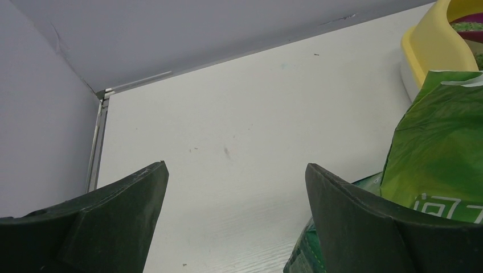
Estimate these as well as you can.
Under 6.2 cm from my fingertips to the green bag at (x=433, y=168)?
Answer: No.
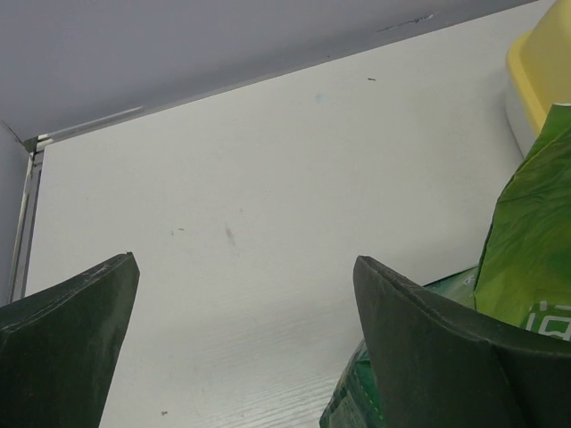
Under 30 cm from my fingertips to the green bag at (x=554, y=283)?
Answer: Yes.
